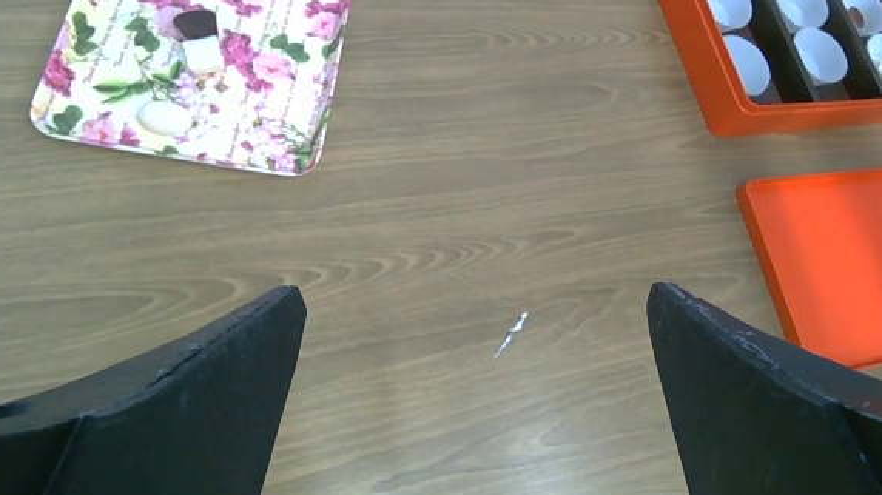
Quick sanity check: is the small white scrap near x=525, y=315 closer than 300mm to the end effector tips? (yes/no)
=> No.
